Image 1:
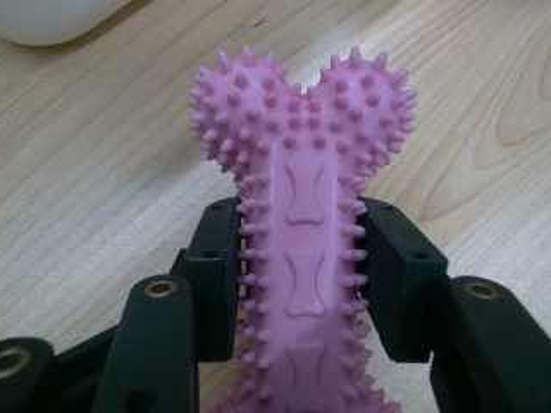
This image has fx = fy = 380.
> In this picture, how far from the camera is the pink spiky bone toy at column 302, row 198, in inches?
~2.9 inches
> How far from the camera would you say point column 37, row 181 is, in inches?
~5.6 inches
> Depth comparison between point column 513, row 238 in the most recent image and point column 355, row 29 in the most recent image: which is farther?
point column 355, row 29 in the most recent image
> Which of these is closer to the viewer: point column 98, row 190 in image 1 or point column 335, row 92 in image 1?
point column 335, row 92 in image 1
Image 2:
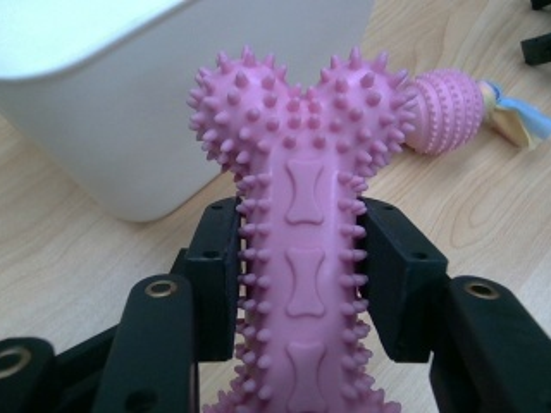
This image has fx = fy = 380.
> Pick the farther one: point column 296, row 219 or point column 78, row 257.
point column 78, row 257
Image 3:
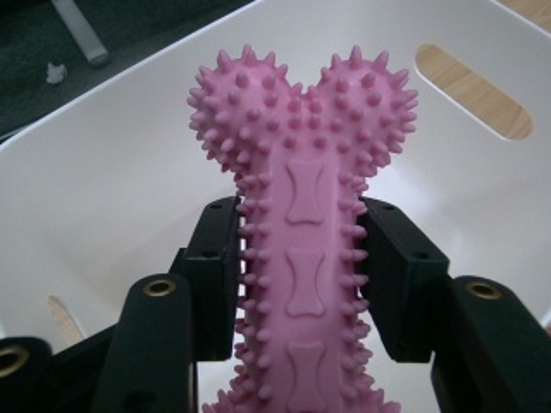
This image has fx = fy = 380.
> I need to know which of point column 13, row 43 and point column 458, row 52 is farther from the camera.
point column 13, row 43
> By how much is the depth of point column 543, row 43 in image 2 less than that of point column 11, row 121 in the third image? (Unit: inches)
32.5 inches
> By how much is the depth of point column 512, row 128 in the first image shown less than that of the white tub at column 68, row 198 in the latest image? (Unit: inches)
1.3 inches
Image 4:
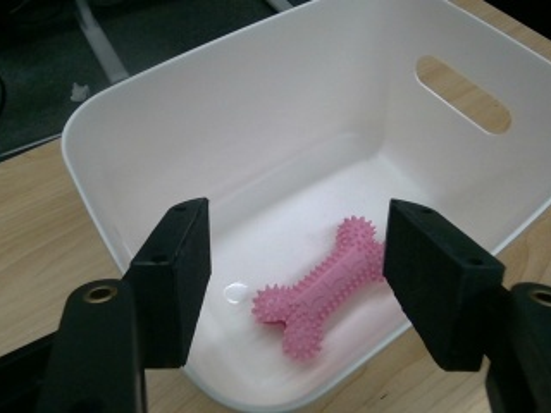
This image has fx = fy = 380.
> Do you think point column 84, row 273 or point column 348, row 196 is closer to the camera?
point column 84, row 273
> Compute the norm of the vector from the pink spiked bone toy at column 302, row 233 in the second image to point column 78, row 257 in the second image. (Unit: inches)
~8.6 inches
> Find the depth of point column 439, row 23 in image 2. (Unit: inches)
~13.6 inches
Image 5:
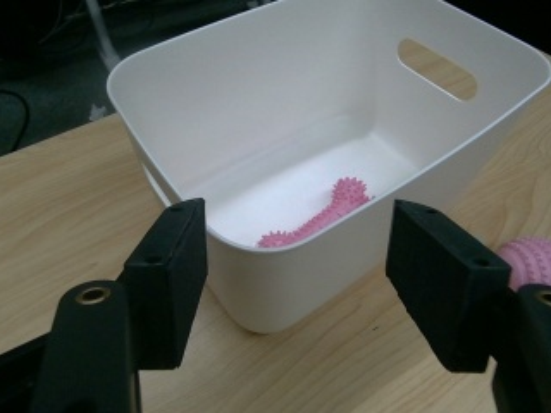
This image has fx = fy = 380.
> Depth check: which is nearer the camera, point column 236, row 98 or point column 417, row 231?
point column 417, row 231
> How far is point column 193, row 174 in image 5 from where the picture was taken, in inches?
~13.8 inches
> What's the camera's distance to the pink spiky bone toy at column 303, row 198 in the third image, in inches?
~2.9 inches
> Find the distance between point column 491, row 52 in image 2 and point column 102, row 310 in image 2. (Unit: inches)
~14.6 inches
